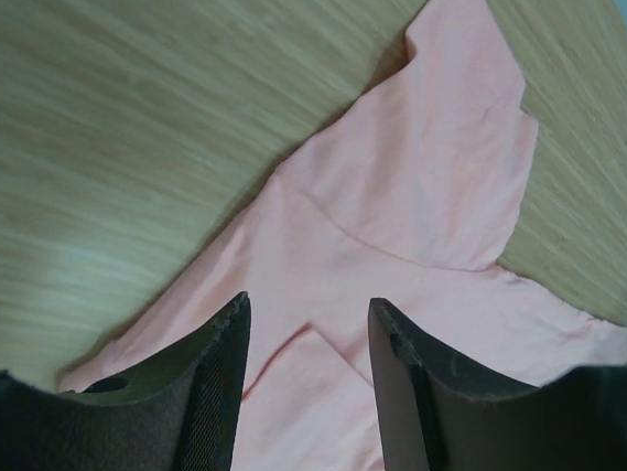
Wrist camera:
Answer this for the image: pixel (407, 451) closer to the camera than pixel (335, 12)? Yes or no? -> yes
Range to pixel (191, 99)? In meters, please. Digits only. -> 0.194
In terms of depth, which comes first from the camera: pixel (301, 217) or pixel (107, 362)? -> pixel (107, 362)
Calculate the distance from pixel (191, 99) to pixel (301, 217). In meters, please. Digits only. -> 0.084
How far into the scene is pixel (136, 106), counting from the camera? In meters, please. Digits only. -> 0.184
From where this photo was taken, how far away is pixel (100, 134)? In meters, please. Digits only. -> 0.180
